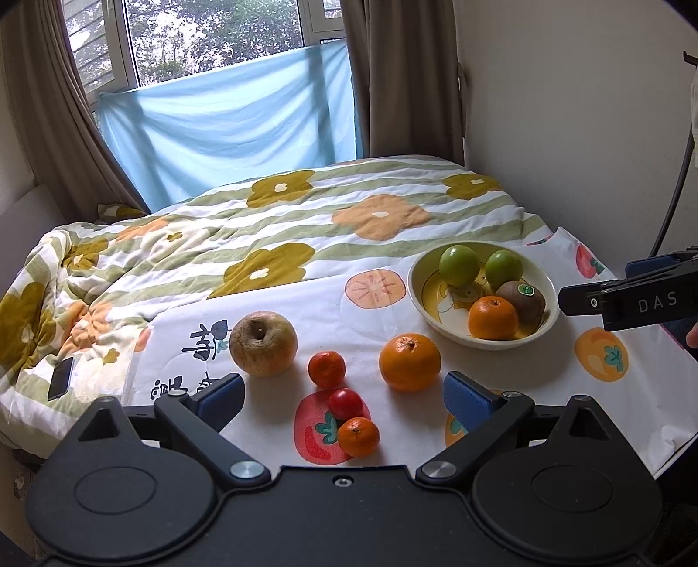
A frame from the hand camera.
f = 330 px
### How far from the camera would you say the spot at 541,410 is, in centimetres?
8.5 cm.

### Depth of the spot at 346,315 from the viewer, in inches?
16.2 in.

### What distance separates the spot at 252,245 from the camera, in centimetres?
93.8 cm.

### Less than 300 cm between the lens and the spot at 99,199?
Yes.

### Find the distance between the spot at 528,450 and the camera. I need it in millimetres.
62 mm.

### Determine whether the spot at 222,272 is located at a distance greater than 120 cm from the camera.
No.

